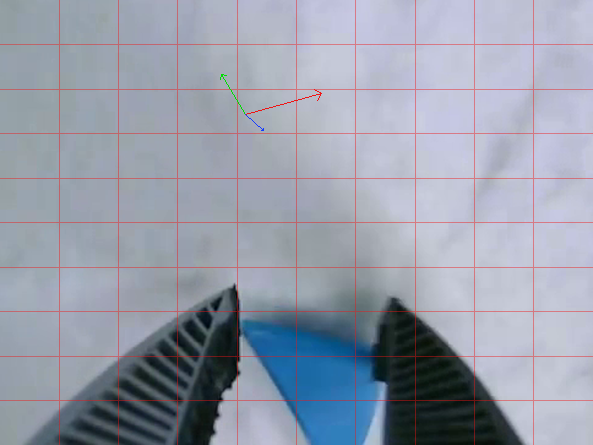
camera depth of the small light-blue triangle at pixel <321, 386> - 125 mm
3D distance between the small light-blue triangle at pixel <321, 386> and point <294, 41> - 74 mm
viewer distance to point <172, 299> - 120 mm
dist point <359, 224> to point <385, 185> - 10 mm
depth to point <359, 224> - 119 mm
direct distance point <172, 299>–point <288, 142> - 42 mm
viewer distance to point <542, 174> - 120 mm
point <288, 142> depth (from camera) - 114 mm
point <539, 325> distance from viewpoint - 129 mm
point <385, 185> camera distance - 118 mm
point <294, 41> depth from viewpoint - 109 mm
